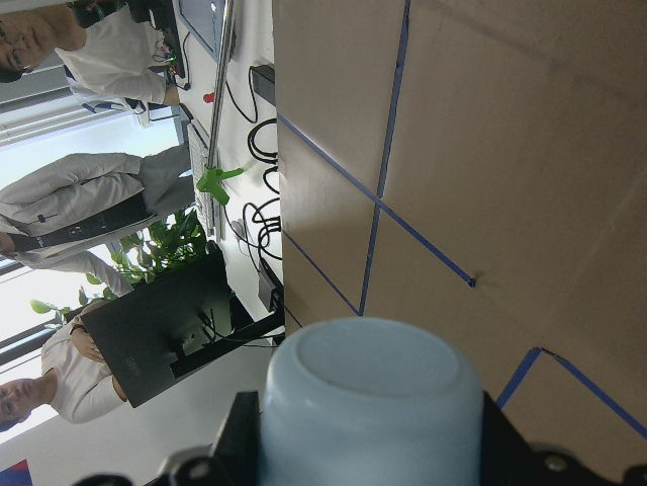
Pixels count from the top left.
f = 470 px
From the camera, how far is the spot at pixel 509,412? 20.8in or so.
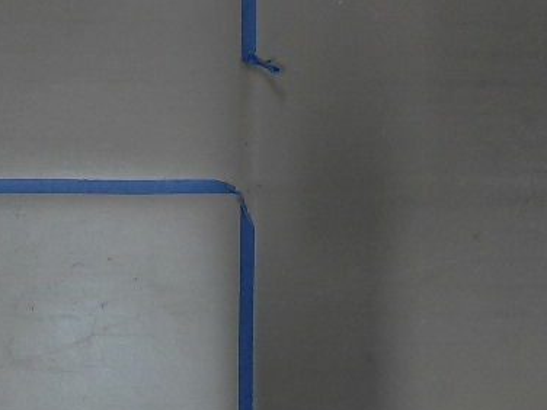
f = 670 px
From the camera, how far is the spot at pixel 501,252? 18.9in or so.
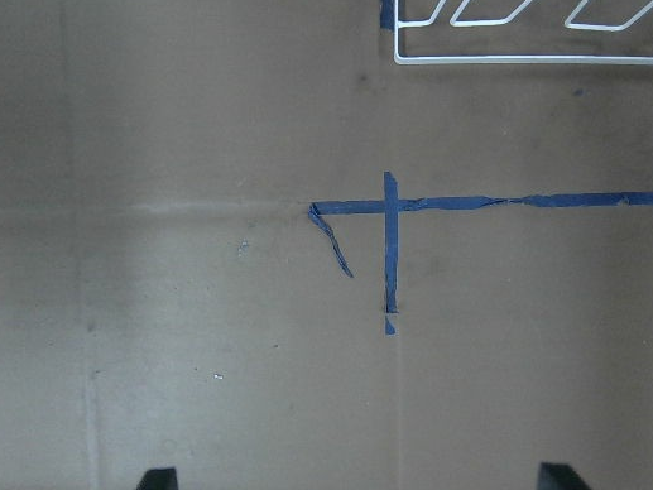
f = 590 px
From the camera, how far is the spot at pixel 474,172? 18.1in or so.
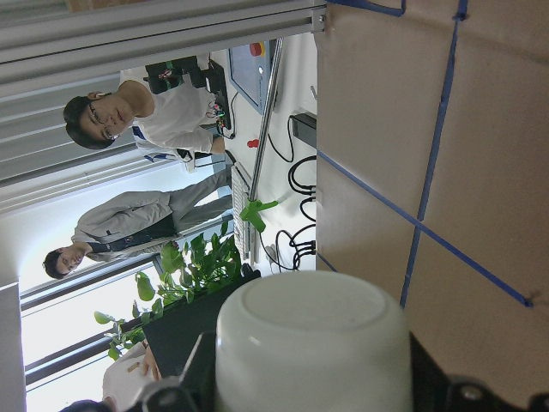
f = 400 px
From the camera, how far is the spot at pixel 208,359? 5.2in or so.
